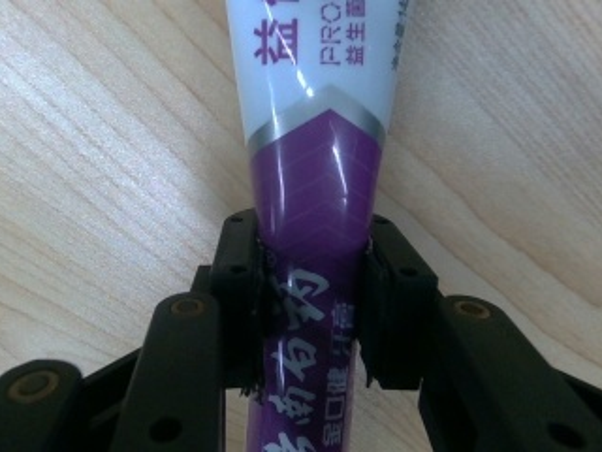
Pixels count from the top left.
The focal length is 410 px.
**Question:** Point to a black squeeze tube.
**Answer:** not visible

**Question:** camera to the white-and-purple tube at (x=316, y=189) distance pls
Round it. Don't use digits.
**Answer:** eight centimetres

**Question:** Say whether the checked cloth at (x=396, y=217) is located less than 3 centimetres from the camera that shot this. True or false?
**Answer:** not visible

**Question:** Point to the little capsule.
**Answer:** little capsule not found

